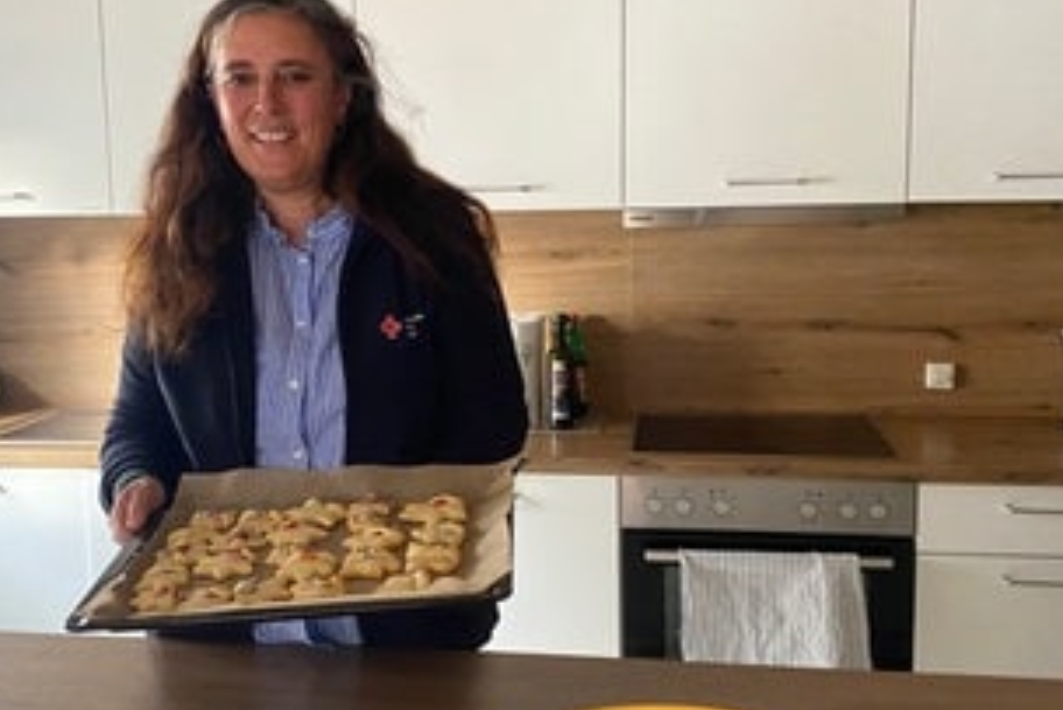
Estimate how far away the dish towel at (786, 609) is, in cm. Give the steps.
Opposite edges: (679, 607), (867, 612)
Actual size ≈ 35.2 cm
Apparent size = √((867 − 679)² + (612 − 607)²) = 188 px
Focal length ≈ 1250 px
Depth = focal length × actual size / apparent size = 1250 × 35.2 / 188 = 234.0 cm
